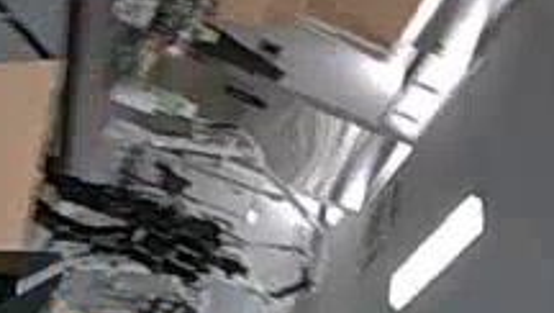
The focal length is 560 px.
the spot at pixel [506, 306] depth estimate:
3.03 meters
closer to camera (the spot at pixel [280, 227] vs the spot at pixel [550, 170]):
the spot at pixel [550, 170]
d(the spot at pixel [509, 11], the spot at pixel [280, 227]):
3.42 meters
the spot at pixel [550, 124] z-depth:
3.25 meters
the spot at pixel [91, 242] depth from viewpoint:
3.07 meters
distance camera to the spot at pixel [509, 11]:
3.60 meters
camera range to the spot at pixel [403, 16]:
3.29 meters
